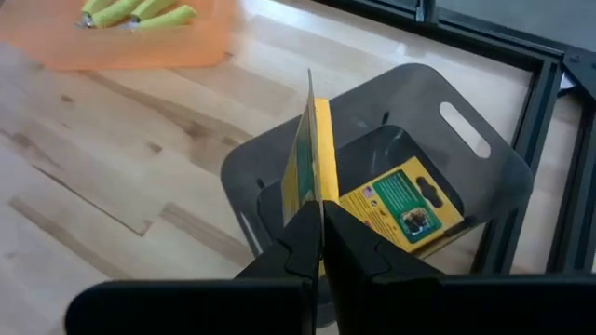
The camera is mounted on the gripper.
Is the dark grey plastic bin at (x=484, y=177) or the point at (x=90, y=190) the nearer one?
The dark grey plastic bin at (x=484, y=177)
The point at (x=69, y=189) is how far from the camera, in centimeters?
32.0cm
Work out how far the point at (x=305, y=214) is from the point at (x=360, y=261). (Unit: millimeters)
30mm
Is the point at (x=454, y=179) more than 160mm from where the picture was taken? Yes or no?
Yes
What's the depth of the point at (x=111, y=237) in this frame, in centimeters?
29.4cm
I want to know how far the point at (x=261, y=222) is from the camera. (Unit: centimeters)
28.9cm
